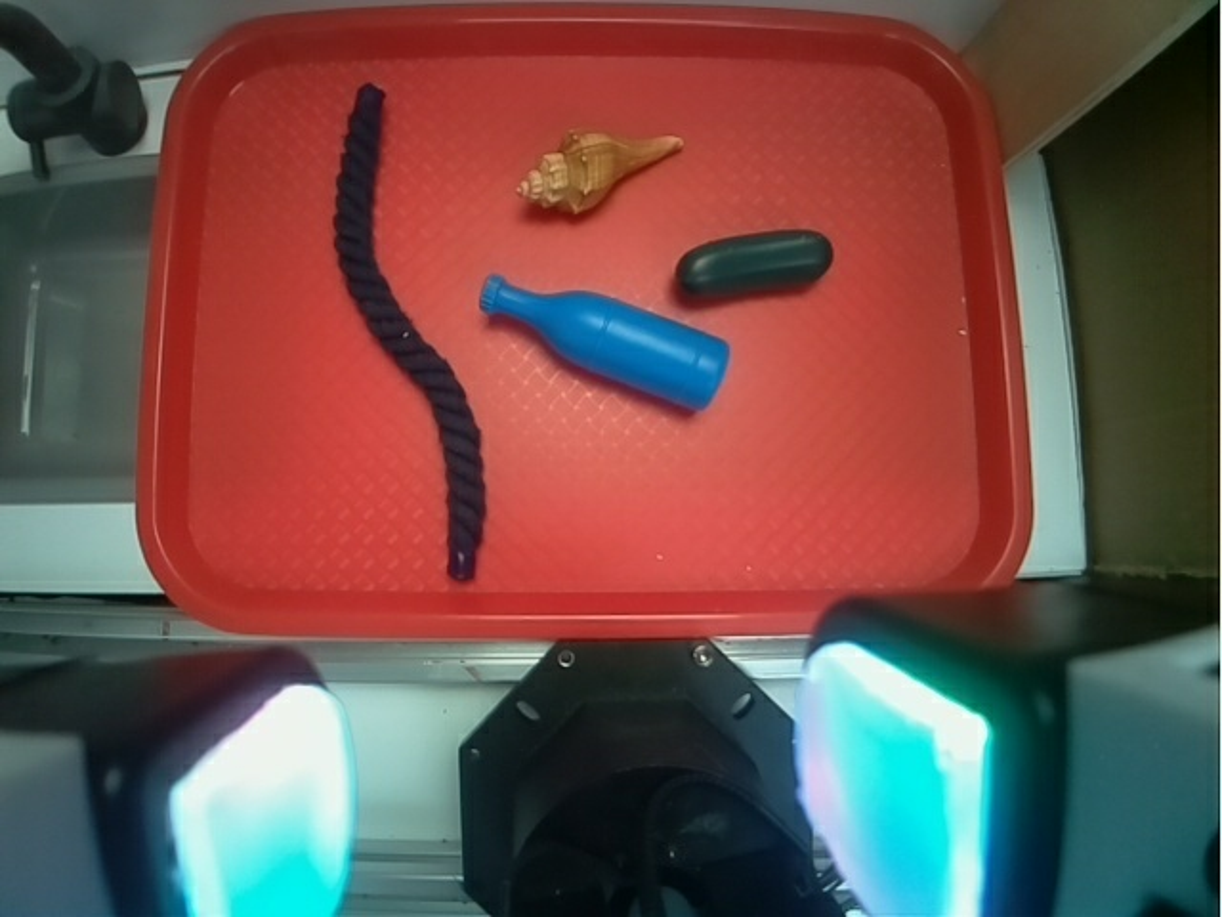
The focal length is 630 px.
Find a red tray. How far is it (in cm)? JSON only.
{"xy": [974, 478], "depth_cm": 29.5}
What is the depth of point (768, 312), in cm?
29.8
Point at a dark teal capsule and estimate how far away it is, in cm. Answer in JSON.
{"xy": [755, 264], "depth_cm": 28.0}
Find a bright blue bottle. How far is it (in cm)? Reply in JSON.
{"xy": [611, 344], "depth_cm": 27.0}
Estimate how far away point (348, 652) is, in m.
0.283
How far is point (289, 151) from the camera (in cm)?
29.8
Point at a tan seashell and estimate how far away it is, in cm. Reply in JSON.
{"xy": [592, 169], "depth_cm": 27.1}
